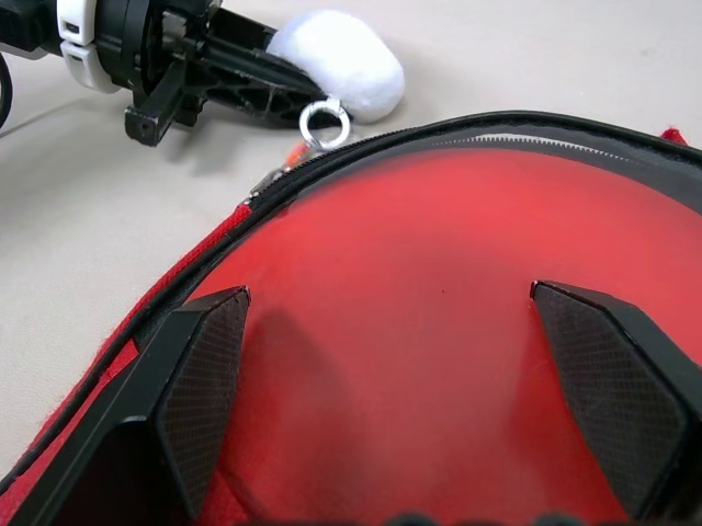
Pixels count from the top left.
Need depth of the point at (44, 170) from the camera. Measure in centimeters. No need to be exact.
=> Approx. 20 cm.
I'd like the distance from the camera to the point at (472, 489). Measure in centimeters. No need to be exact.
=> Approx. 8 cm.
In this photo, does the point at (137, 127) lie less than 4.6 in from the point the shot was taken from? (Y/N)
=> N.
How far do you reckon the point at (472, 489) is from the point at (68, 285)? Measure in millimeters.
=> Approx. 149 mm.
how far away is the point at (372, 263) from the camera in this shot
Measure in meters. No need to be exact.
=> Approx. 0.11 m.
